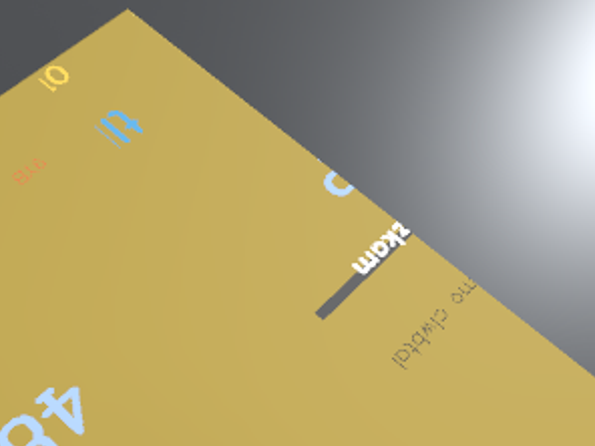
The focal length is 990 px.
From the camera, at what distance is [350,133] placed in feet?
0.690

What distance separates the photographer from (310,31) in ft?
0.736

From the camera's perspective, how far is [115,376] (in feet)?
0.490

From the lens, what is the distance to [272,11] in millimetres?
226

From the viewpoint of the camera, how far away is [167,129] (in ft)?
0.578

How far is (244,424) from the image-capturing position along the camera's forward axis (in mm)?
148

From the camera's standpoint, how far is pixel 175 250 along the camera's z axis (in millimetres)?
163
